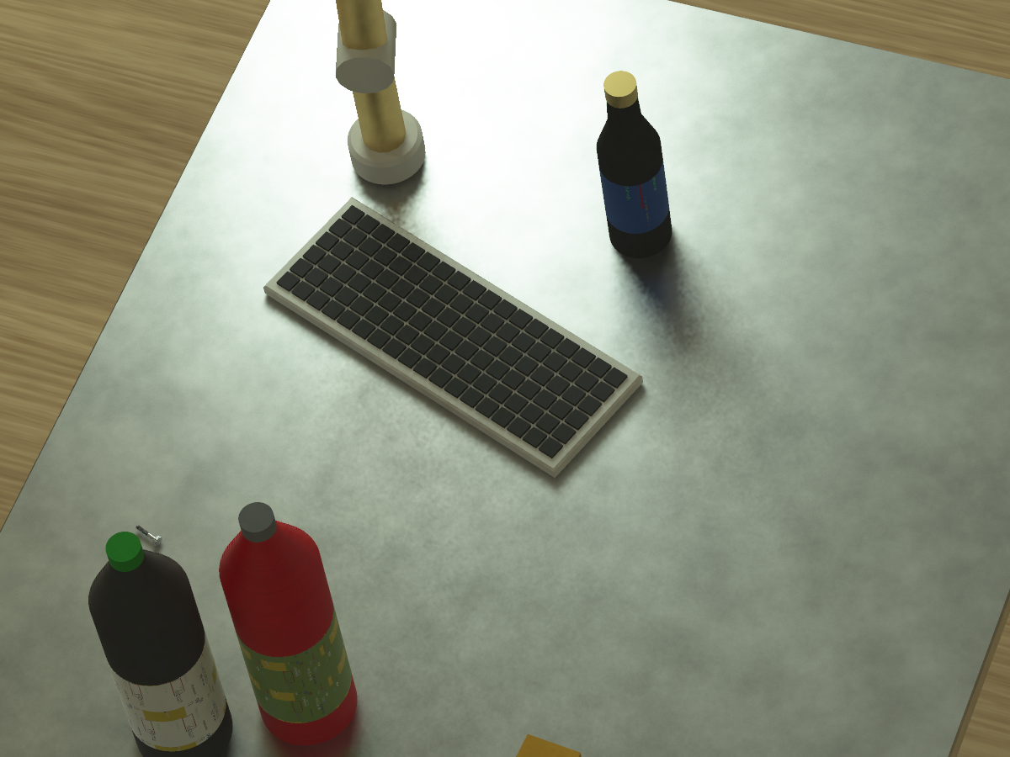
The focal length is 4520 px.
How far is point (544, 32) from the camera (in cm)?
443.7
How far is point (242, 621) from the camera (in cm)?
385.3
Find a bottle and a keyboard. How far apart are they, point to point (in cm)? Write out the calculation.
Bottle: pixel (632, 173), depth ≈ 416.2 cm
Keyboard: pixel (454, 336), depth ≈ 422.3 cm
Offset across the image ≈ 22.3 cm
Depth offset = 422.3 - 416.2 = 6.1 cm
Distance = √(offset across the image² + depth offset²) = √(22.3² + 6.1²) = 23.1 cm
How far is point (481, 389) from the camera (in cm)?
418.7
